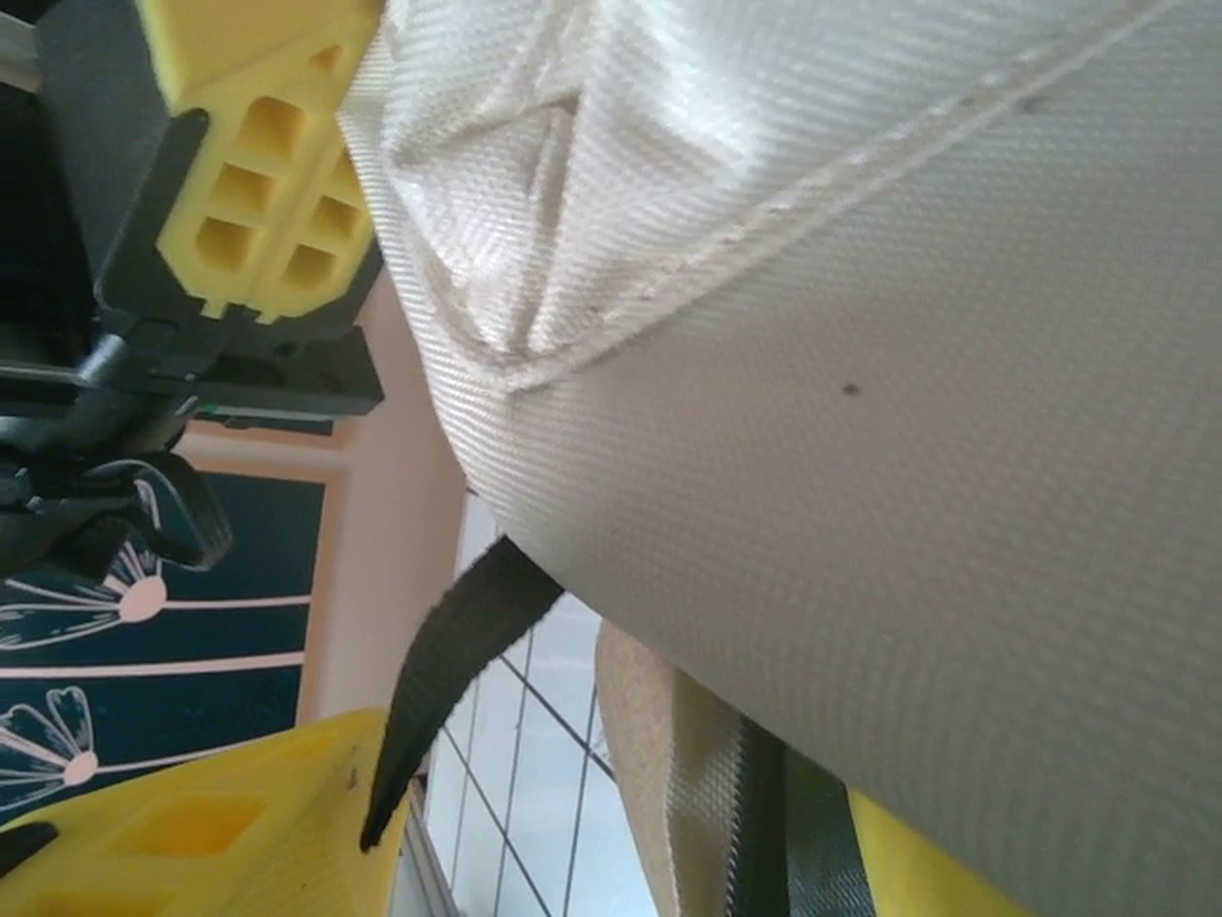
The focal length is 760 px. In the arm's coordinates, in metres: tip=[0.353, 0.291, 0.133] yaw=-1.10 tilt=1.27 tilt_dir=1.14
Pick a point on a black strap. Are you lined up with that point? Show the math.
Black strap: pixel (449, 660)
Spot straight below the gripper: (1198, 745)
Offset right in the image ~ -0.006 m
Offset up in the image ~ 0.010 m
Image right, in the arm's axes = (cos(yaw), sin(yaw)) = (cos(-1.10), sin(-1.10)) = (0.454, -0.891)
Image up, in the arm's axes = (-sin(yaw), cos(yaw)) = (0.891, 0.454)
Move = offset right * image right + offset up * image up = -0.006 * (0.454, -0.891) + 0.010 * (0.891, 0.454) = (0.006, 0.010) m
New position = tip + move = (0.353, 0.291) + (0.006, 0.010) = (0.359, 0.301) m
Length of the move = sqrt(0.006**2 + 0.010**2) = 0.012 m
Lined up (within 0.02 m)? 0.012 < 0.02, so yes
